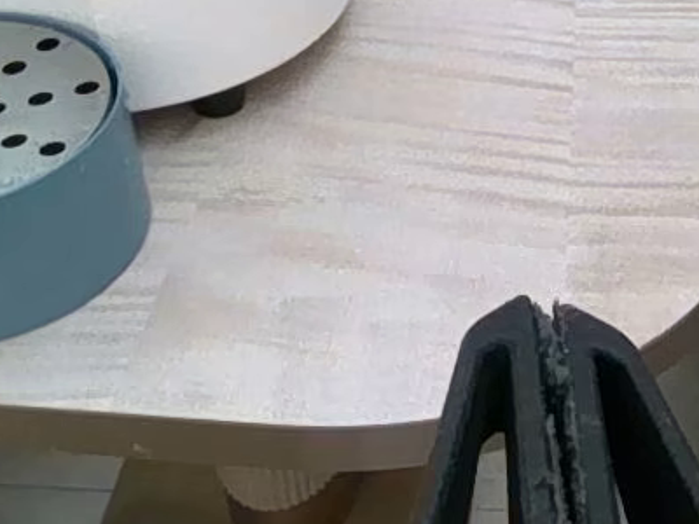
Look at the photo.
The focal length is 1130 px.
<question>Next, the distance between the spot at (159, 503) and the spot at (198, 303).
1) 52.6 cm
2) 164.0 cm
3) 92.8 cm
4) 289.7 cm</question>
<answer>3)</answer>
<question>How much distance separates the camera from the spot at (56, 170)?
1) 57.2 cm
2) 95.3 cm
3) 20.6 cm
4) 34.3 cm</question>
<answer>4)</answer>
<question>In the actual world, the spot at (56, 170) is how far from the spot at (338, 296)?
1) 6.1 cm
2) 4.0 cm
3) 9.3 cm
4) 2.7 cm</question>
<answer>3)</answer>
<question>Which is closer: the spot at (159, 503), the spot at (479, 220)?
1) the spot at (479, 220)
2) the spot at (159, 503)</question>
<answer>1)</answer>
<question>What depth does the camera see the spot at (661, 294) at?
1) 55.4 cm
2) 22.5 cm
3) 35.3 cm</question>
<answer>3)</answer>
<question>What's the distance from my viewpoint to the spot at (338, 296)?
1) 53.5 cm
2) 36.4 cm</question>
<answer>2)</answer>
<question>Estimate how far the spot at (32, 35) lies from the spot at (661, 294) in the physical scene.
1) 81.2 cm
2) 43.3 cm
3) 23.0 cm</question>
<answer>3)</answer>
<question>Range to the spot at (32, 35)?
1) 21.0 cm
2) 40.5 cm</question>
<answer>2)</answer>
